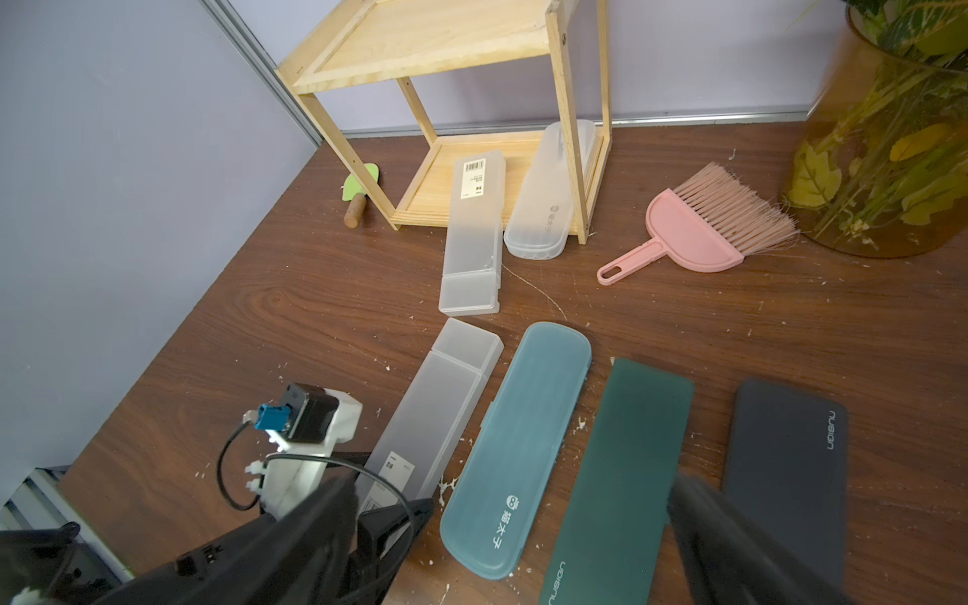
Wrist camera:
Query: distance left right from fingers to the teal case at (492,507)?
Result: left 0.3in
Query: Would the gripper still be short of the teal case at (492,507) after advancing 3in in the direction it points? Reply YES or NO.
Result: YES
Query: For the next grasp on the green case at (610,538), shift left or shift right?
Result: right
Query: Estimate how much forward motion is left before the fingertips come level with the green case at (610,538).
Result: around 3.8in
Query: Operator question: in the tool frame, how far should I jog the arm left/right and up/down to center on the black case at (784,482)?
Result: right 8.0in / down 5.1in
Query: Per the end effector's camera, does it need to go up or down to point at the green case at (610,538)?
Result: down
